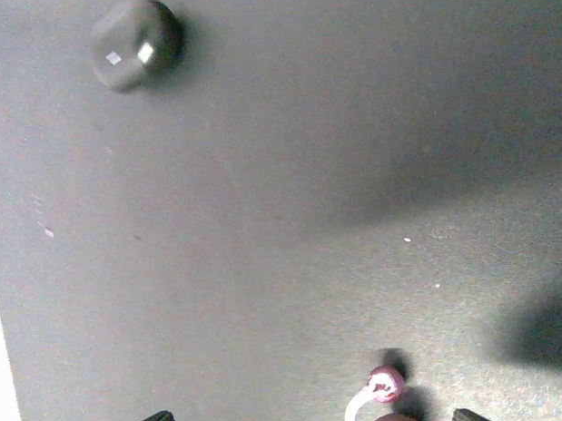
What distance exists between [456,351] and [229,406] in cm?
14.1

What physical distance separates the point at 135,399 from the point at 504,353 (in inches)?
10.74

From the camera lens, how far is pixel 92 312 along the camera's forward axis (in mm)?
333

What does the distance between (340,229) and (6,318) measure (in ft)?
1.84

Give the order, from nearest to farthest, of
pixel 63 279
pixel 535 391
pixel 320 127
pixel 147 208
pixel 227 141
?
pixel 535 391 < pixel 320 127 < pixel 227 141 < pixel 147 208 < pixel 63 279

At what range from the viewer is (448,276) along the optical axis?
0.415 feet

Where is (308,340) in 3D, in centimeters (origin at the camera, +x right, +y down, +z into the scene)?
(1.2, 5.7, 17.2)

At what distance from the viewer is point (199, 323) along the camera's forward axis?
22.9 cm

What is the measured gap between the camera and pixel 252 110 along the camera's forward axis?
0.585ft

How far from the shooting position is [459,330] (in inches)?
4.94

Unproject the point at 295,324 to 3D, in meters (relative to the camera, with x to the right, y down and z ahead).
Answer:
(0.007, 0.051, 0.176)

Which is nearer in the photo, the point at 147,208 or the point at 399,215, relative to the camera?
the point at 399,215

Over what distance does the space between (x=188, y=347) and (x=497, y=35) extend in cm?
22.1

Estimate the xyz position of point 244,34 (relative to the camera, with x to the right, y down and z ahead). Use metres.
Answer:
(-0.016, -0.078, 0.176)

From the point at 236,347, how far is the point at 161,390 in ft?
0.32

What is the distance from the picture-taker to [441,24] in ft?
0.39

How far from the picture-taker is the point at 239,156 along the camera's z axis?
0.19m

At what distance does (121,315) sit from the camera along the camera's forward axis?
0.30m

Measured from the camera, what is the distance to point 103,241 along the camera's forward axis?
0.30 meters

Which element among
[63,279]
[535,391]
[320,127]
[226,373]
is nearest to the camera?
[535,391]

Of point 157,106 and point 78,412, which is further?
point 78,412

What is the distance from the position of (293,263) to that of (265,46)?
0.309 ft

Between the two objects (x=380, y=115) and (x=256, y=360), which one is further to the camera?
(x=256, y=360)
